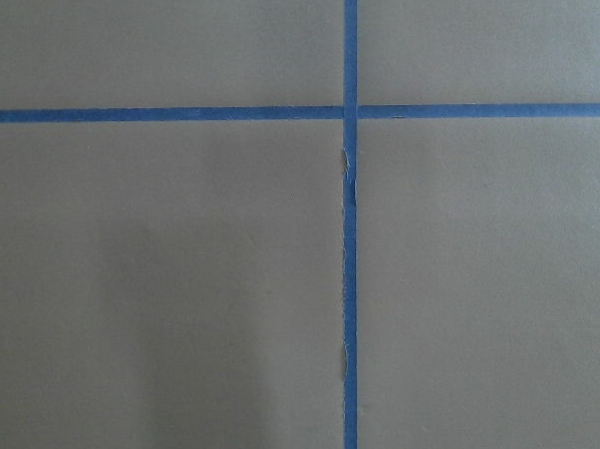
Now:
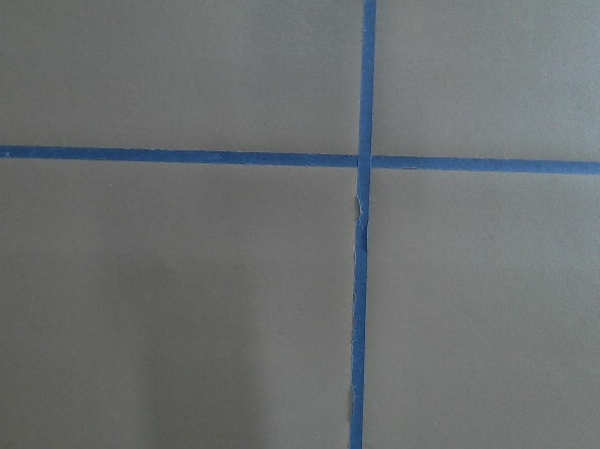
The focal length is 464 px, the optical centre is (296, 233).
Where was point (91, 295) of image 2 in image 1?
[75, 261]
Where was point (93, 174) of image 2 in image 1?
[71, 137]
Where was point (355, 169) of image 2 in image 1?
[341, 121]
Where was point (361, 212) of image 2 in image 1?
[349, 166]
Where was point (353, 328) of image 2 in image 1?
[344, 285]
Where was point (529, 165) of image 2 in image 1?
[522, 109]
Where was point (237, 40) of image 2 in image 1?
out of view
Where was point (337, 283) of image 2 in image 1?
[326, 239]
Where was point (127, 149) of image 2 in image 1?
[104, 109]
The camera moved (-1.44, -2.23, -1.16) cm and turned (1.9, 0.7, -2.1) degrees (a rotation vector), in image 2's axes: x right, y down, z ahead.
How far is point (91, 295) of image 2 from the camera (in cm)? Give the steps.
Match in image 1: (75, 261)
Lens distortion: small
Corrected for the turn = (75, 261) rotated by (-1.9, -0.7, 2.1) degrees = (66, 268)
Shift in y = 268 − 295 = -27 px
Pixels from centre = 268 − 233 = 35 px
Depth = (focal length × move down − pixels from centre × move ahead) ÷ shift = (464 × (-2.23) − 35 × (-1.16)) ÷ (-27) = (-1034.72 − (-40.6)) ÷ (-27) = -994.12 ÷ (-27) = 36.8 cm
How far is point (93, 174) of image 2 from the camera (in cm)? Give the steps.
Match in image 1: (71, 137)
Lens distortion: small
Corrected for the turn = (71, 137) rotated by (-1.9, -0.7, 2.1) degrees = (69, 144)
Shift in y = 144 − 174 = -30 px
Pixels from centre = 144 − 233 = -89 px
Depth = (focal length × move down − pixels from centre × move ahead) ÷ shift = (464 × (-2.23) − (-89) × (-1.16)) ÷ (-30) = (-1034.72 − 103.24) ÷ (-30) = -1137.96 ÷ (-30) = 37.9 cm
